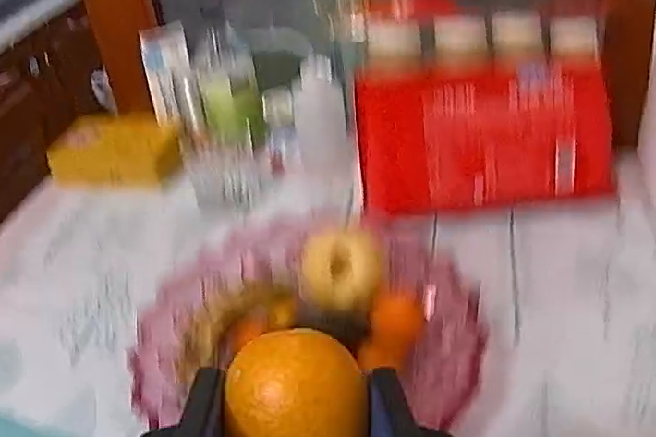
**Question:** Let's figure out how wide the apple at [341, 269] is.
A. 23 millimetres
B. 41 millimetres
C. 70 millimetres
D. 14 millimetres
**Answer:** C

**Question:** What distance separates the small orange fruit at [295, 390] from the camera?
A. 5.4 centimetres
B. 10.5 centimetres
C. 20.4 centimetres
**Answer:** B

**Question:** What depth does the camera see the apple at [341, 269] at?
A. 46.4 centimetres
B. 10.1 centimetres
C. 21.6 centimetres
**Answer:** A

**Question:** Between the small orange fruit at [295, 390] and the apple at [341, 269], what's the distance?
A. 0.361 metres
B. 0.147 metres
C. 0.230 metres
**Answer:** A

